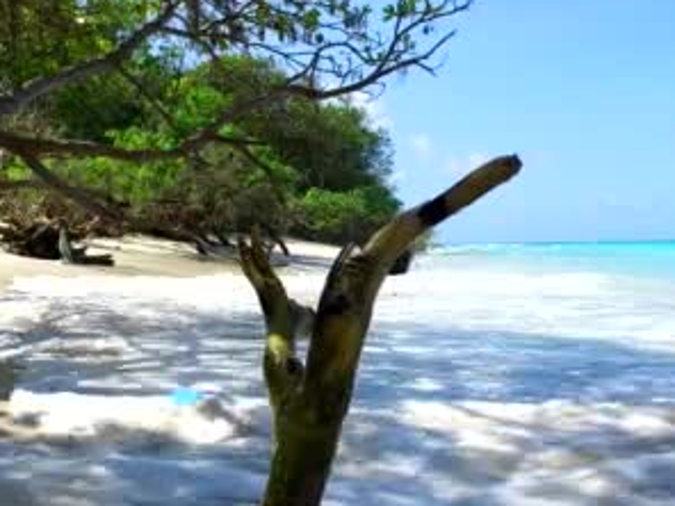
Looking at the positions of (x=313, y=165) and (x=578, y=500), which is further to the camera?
(x=313, y=165)

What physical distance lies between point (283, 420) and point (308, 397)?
0.32 ft

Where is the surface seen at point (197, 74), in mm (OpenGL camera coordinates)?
(-1702, 2205, -11267)

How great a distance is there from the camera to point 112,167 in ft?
62.6

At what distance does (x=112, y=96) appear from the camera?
9999 mm

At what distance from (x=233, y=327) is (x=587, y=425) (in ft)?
17.7

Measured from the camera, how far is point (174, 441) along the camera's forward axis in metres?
4.11

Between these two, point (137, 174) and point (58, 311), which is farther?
point (137, 174)

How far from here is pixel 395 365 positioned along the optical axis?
6929 millimetres

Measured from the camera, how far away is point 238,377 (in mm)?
6002

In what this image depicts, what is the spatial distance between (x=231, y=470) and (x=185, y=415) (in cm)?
89

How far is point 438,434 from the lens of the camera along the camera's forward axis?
4367mm

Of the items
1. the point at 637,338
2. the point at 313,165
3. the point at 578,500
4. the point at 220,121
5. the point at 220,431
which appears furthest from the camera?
the point at 313,165

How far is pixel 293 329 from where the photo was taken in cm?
233

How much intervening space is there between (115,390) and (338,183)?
38537 millimetres

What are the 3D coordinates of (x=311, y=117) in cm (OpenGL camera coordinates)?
(-57, 310, -2058)

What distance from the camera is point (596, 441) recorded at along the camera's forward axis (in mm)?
4149

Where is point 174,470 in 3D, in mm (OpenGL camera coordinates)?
(-621, -841, -3524)

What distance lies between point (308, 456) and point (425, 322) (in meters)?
8.93

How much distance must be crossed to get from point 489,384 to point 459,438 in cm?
190

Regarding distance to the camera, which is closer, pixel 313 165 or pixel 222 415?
pixel 222 415

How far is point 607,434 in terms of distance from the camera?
168 inches

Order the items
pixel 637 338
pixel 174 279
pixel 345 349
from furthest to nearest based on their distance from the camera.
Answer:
pixel 174 279 → pixel 637 338 → pixel 345 349
